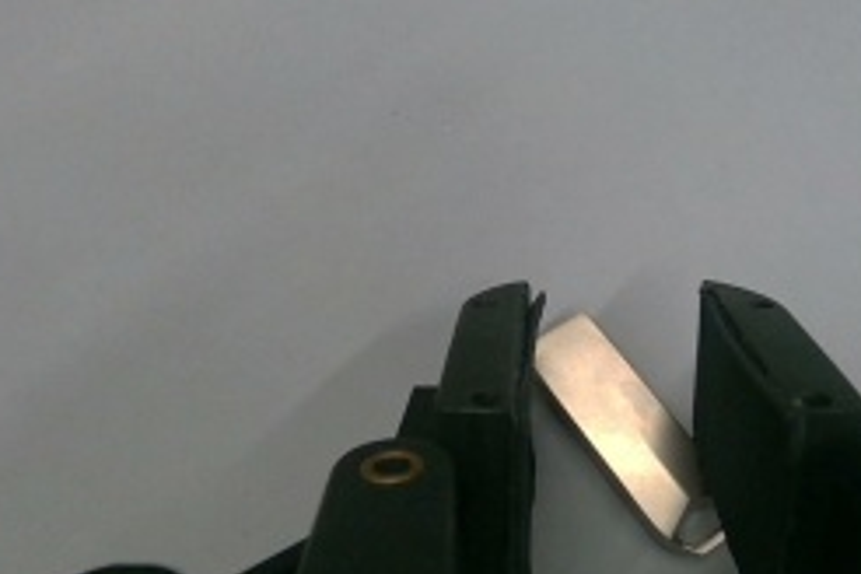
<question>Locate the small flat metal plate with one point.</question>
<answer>(628,425)</answer>
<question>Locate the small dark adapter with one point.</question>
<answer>can't see any small dark adapter</answer>
